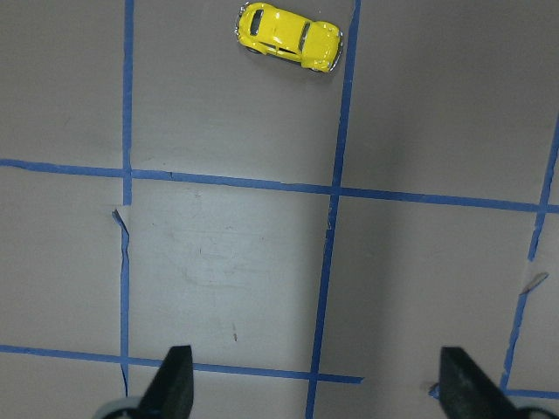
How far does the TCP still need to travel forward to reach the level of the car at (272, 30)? 27.2 centimeters
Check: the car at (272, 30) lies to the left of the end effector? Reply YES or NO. YES
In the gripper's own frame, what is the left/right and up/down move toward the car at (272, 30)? left: 2.4 centimeters / up: 20.9 centimeters
